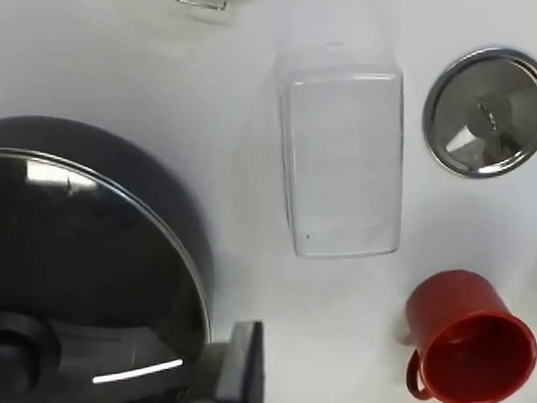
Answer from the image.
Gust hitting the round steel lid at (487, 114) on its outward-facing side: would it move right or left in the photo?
Left.

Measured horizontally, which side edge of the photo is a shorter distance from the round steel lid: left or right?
Right.

